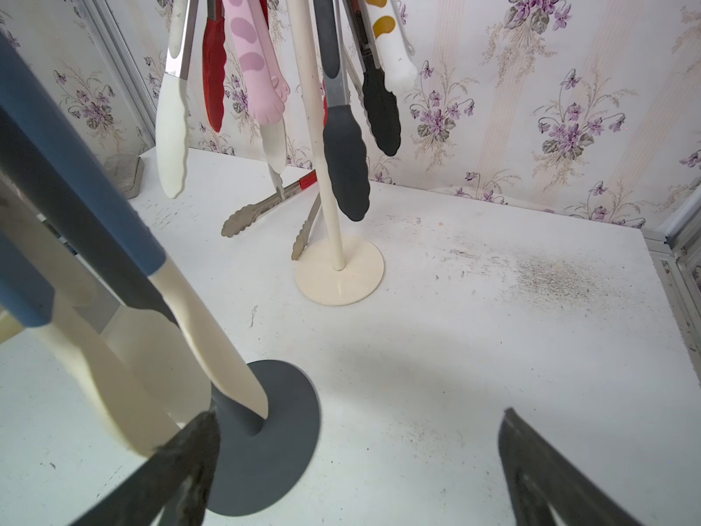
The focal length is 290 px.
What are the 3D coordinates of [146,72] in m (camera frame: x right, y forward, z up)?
(-0.507, 0.737, 0.441)

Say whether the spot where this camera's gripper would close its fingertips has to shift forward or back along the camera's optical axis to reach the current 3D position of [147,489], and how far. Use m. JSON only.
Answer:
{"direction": "back", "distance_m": 0.028}

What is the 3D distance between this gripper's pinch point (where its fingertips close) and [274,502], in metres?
0.246

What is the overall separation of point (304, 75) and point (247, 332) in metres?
0.292

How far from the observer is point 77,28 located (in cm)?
65.2

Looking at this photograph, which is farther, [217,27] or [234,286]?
[234,286]

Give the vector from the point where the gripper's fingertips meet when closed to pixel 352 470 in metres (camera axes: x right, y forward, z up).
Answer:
(0.001, 0.189, -0.136)

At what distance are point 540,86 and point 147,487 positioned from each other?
2.036 feet

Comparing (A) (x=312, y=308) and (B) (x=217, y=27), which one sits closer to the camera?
(B) (x=217, y=27)

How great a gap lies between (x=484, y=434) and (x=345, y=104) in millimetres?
316

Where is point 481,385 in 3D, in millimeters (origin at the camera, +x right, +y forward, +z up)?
(147, 330, -128)

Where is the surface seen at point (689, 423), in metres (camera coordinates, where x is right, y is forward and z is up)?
(0.342, 0.294, -0.151)

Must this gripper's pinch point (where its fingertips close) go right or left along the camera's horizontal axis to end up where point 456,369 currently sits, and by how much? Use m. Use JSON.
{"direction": "right", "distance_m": 0.123}

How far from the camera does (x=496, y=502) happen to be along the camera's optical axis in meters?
0.263

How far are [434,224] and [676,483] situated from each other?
0.387m

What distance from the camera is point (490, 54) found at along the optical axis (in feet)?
1.549

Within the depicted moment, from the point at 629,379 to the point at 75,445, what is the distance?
605 millimetres

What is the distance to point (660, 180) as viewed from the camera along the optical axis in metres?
0.474

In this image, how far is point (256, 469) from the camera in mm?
289

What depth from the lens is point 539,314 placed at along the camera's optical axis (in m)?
0.387

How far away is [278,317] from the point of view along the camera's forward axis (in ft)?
1.339

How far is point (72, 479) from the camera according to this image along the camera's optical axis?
29.5cm

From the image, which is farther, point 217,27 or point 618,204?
point 618,204

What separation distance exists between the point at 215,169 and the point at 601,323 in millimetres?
771

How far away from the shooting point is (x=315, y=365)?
35.8cm

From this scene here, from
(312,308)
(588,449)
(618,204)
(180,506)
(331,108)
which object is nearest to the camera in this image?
(180,506)

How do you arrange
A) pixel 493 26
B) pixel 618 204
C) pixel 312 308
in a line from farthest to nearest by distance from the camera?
pixel 618 204
pixel 493 26
pixel 312 308
